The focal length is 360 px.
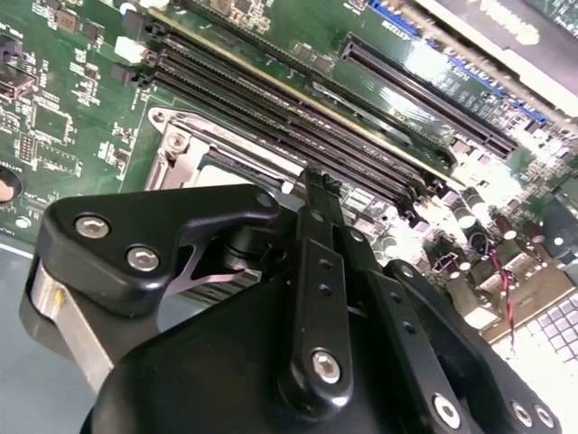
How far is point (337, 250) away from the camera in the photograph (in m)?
0.116

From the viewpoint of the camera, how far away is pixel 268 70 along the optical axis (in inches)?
4.95

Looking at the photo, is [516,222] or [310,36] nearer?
[310,36]

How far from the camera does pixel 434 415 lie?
2.40 inches

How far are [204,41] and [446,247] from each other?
0.160 m

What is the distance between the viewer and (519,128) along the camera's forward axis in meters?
0.162

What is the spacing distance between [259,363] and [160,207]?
0.146 feet

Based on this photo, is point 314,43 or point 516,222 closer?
point 314,43

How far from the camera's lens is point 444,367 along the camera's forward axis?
0.304ft

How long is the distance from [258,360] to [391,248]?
0.146 metres

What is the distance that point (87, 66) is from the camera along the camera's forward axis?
0.503ft

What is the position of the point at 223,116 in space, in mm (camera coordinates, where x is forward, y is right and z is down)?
(159, -28, -44)

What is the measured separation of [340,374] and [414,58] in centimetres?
13.2

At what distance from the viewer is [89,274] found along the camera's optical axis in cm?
6.7

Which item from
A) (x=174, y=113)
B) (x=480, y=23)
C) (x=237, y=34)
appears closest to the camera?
(x=480, y=23)

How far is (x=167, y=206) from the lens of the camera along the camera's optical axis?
0.089 m

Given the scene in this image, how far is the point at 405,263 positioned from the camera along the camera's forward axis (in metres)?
0.121

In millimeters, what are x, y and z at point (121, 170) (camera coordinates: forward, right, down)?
(184, -86, -23)

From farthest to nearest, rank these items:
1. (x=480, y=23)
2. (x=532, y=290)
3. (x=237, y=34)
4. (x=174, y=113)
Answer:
(x=532, y=290) → (x=174, y=113) → (x=237, y=34) → (x=480, y=23)

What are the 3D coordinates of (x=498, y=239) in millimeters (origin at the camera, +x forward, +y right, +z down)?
(199, 118, 13)

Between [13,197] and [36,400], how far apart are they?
176mm

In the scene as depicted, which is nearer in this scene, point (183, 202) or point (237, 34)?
point (183, 202)

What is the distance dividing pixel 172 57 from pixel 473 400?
154mm
